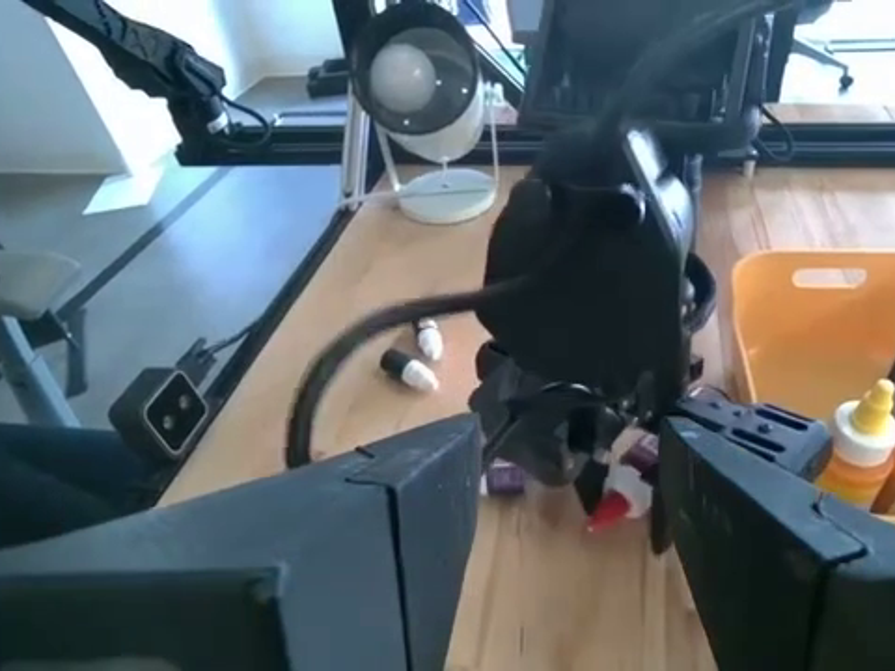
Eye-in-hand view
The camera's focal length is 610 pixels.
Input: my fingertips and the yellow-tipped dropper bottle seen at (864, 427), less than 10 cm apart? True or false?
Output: False
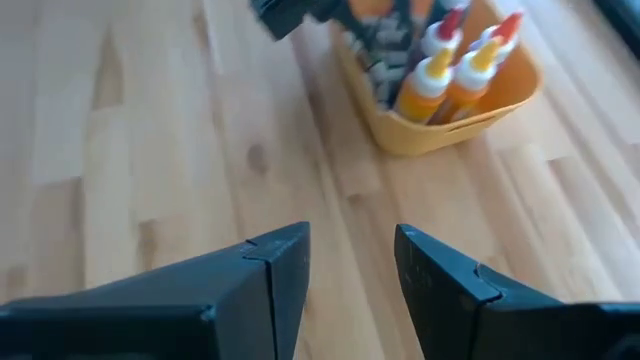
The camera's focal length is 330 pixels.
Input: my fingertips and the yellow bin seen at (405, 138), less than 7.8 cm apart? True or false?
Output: False
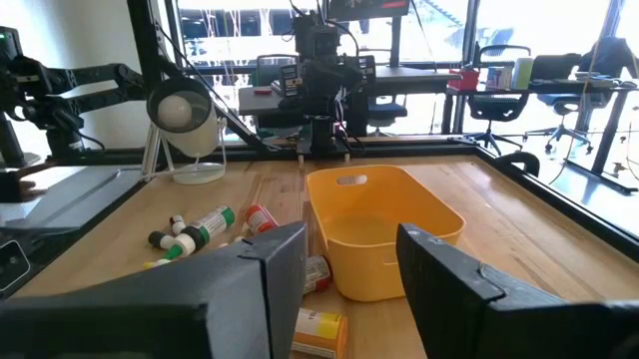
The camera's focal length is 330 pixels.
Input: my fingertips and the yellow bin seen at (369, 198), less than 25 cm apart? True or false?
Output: False
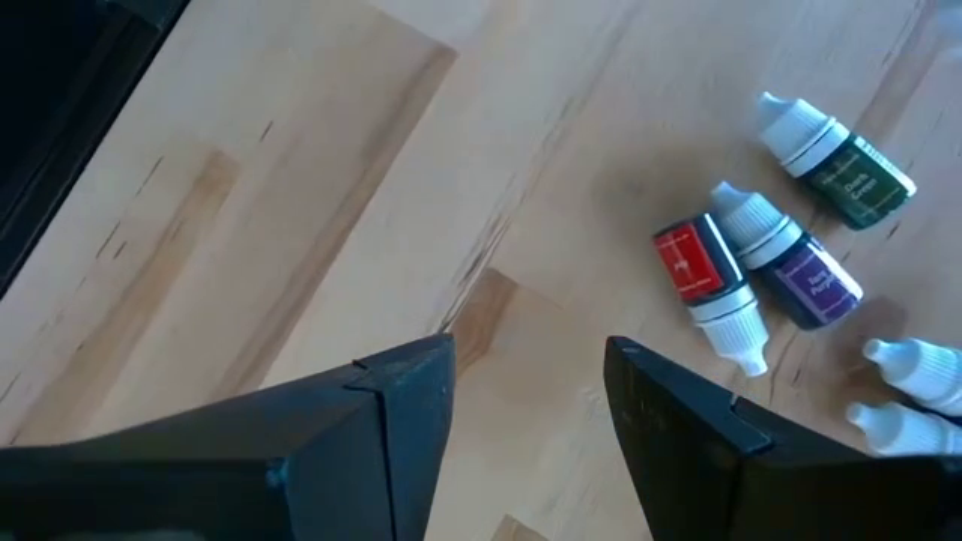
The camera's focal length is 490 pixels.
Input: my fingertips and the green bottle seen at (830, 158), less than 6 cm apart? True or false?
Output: False
